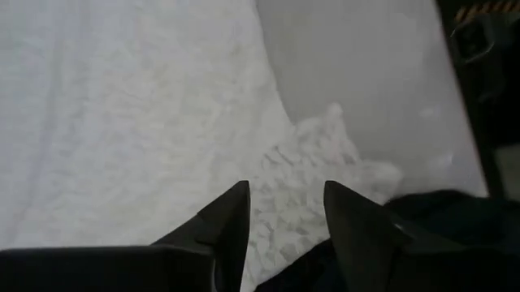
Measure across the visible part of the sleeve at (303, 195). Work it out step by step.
Real size ≈ 11.5 cm
Edge pixels: (272, 147), (327, 232)
Size in pixels = √((327 - 272)² + (232 - 147)²) = 101 px
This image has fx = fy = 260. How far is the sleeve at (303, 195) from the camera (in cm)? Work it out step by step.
Distance = focal length · real size / size in pixels = 260 · 11.5 / 101 = 29.6 cm
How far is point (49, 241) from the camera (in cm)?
27.0
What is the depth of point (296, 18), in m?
0.331
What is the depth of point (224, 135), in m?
0.305
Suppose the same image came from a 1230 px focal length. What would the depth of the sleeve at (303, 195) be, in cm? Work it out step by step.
Distance = focal length · real size / size in pixels = 1230 · 11.5 / 101 = 140.0 cm
